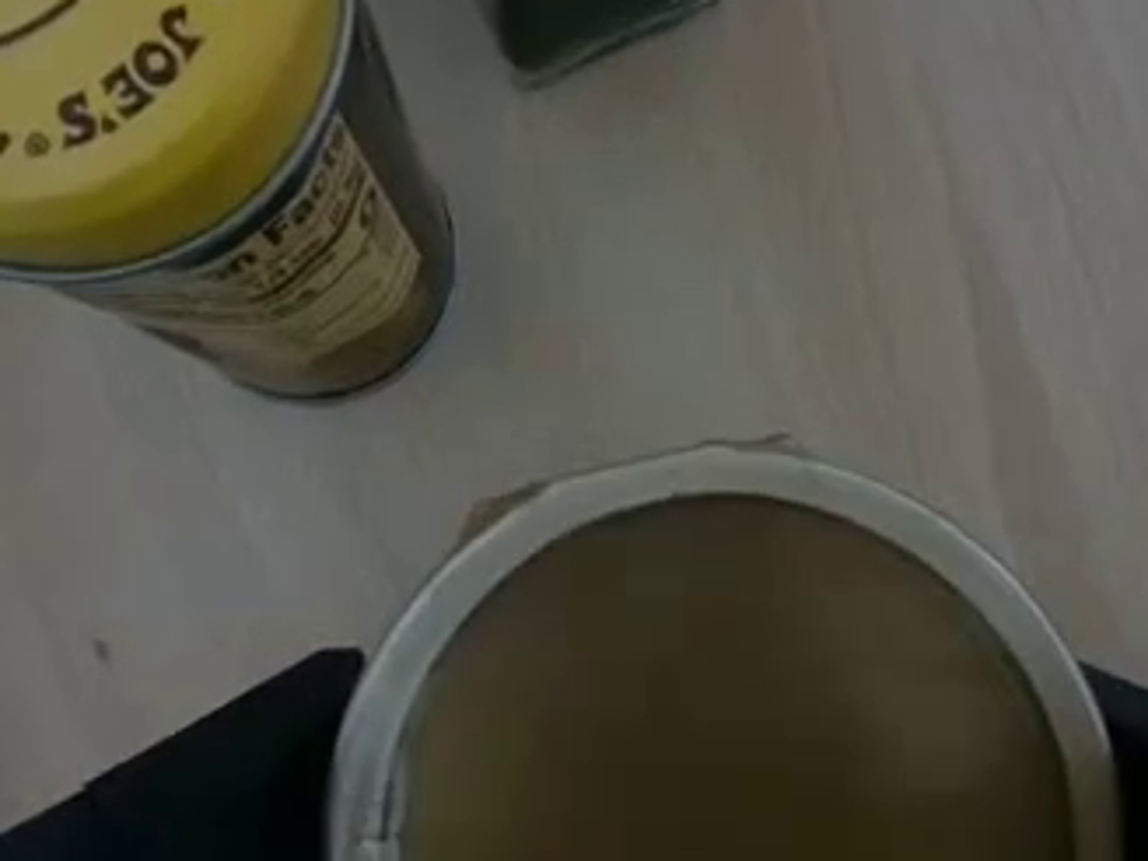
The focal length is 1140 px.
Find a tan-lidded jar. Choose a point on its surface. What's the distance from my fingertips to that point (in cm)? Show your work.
Where the fingertips would meet: at (690, 696), depth: about 10.9 cm
Tan-lidded jar: at (715, 792), depth: about 8.0 cm
Forward = object depth - fingertip depth = 8.0 - 10.9 = -2.9 cm
Right of the fingertips: about -0.1 cm
Down from the fingertips: about 0.2 cm
Straight-line distance = sqrt(forward^2 + right^2 + down^2) = sqrt((-2.9)^2 + (-0.1)^2 + 0.2^2) = 2.9 cm
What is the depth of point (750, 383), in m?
0.195
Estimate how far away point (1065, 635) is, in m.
0.192
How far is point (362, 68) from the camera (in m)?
0.108
